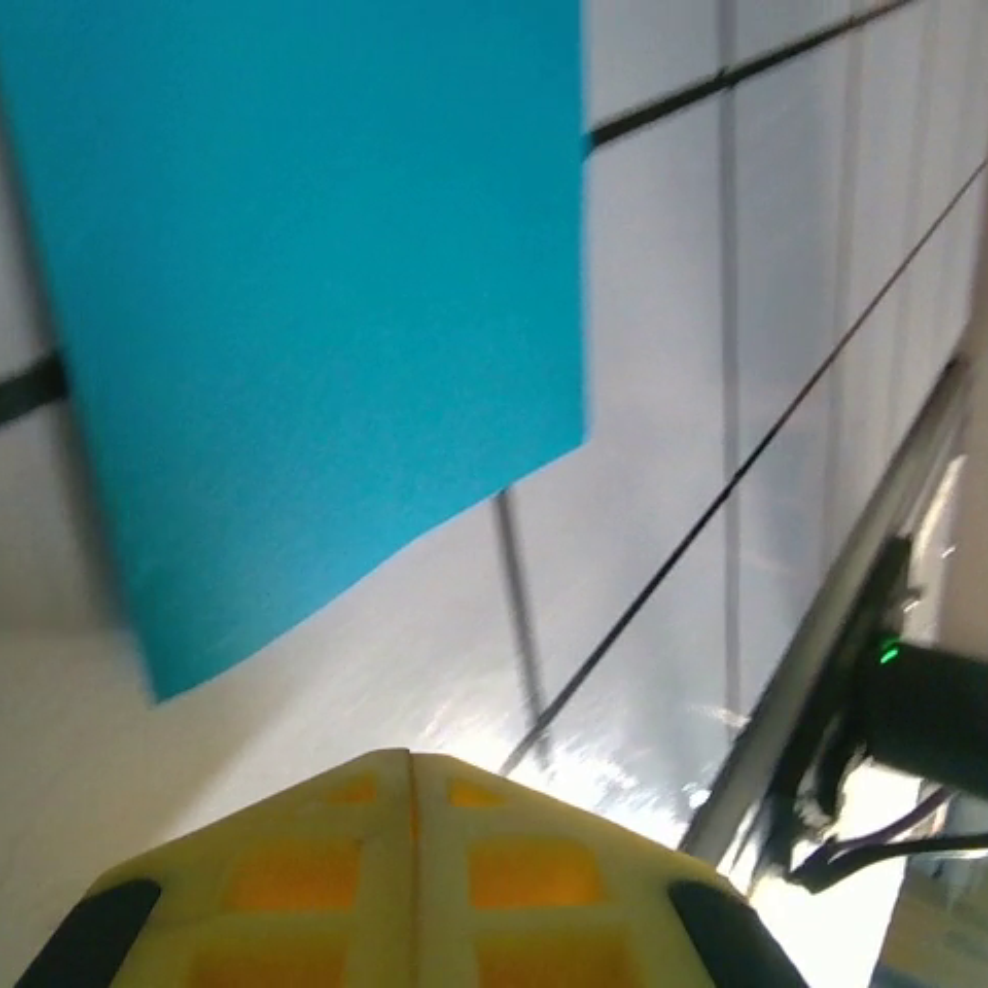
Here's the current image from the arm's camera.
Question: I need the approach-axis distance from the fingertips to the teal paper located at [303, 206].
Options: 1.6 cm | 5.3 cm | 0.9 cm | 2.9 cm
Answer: 2.9 cm

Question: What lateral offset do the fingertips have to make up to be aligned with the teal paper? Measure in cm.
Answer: left by 1.1 cm

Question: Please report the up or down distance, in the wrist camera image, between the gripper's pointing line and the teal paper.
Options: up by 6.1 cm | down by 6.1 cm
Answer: up by 6.1 cm

